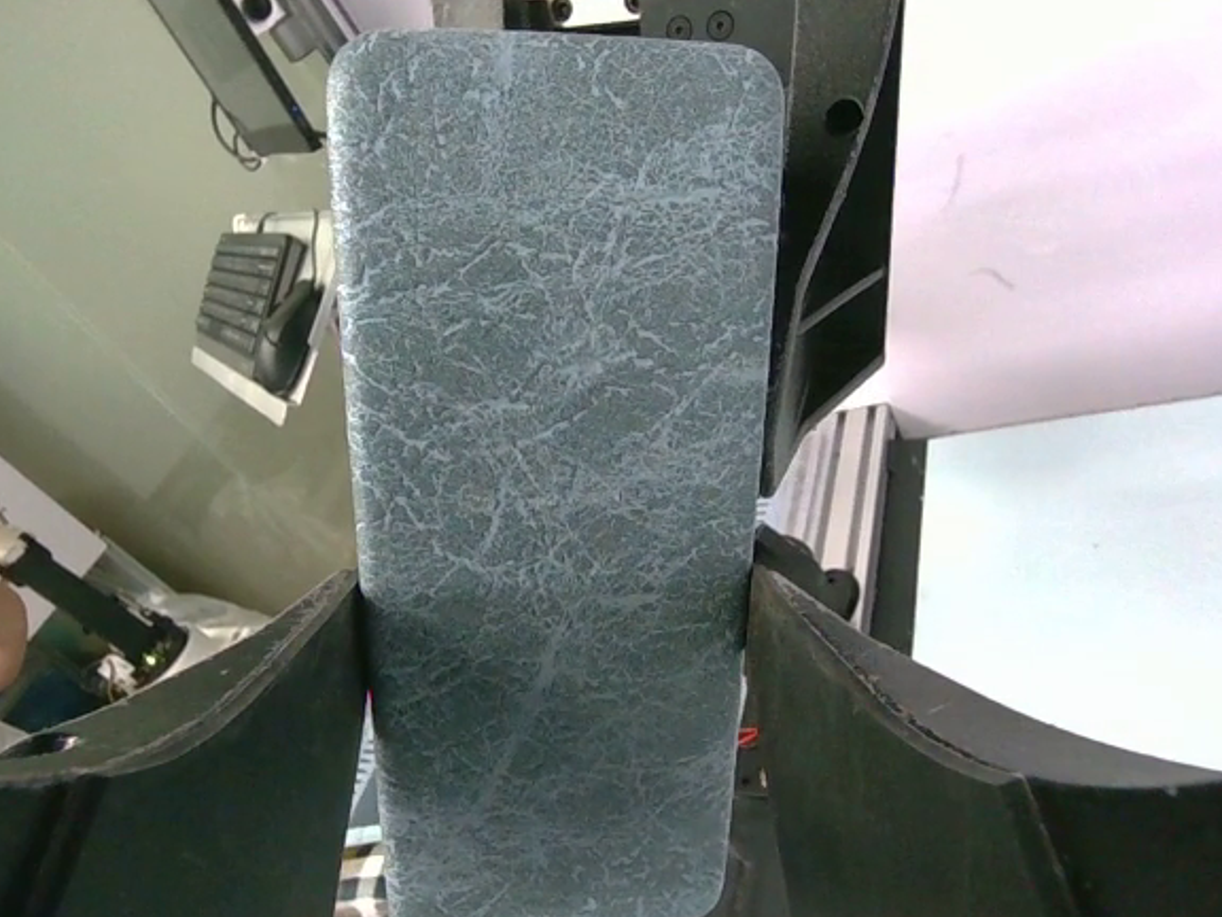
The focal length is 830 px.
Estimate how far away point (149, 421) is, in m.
1.598
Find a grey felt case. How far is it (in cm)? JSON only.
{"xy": [556, 200], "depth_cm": 10.9}
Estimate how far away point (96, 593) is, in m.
0.973
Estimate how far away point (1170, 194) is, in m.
0.580
